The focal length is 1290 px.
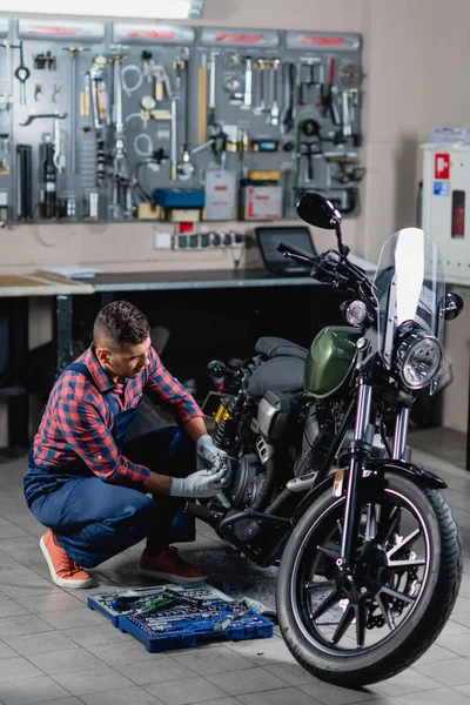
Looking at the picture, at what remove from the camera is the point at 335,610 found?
414cm

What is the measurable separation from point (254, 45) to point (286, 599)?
412 cm

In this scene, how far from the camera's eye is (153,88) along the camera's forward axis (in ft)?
22.5

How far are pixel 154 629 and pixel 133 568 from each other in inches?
31.1

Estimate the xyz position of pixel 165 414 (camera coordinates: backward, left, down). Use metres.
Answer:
(-7.09, 0.39, 0.34)

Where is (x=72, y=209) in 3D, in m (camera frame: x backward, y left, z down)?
(-6.76, 0.86, -0.75)

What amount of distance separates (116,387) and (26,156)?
107 inches

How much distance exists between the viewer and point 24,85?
659 cm

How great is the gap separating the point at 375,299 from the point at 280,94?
368cm

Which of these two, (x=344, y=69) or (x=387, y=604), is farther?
(x=344, y=69)

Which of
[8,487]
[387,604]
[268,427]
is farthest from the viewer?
[8,487]

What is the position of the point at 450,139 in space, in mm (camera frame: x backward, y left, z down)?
(-6695, -1123, -1111)

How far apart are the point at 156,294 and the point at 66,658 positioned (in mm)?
3568

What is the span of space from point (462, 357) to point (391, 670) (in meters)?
4.02

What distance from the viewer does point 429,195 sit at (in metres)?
6.82

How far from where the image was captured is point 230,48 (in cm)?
700

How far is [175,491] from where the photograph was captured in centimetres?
418

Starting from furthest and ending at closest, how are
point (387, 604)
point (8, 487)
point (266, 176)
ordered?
point (266, 176), point (8, 487), point (387, 604)

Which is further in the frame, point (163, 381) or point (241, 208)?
point (241, 208)

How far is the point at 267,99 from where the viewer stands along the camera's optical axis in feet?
23.4

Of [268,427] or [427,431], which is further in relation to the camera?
[427,431]

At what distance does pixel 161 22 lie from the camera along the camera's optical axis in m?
6.84

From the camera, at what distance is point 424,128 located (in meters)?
7.42
